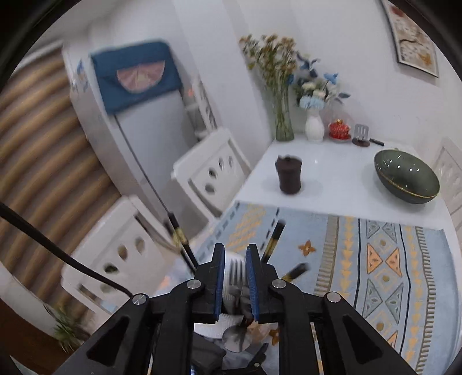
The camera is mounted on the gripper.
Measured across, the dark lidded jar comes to 6 centimeters.
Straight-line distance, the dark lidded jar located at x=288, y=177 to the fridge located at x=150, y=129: 76 centimeters.
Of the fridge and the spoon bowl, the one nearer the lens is the spoon bowl.
